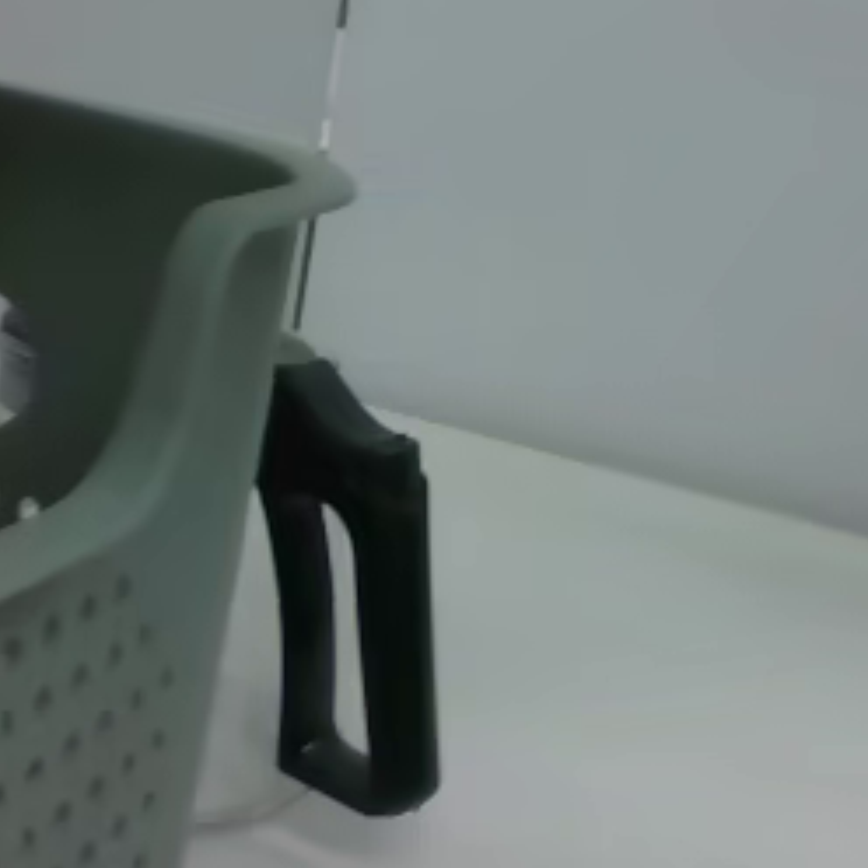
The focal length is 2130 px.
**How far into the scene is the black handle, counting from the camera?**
49.0 cm.

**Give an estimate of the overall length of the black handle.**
10.5 cm.

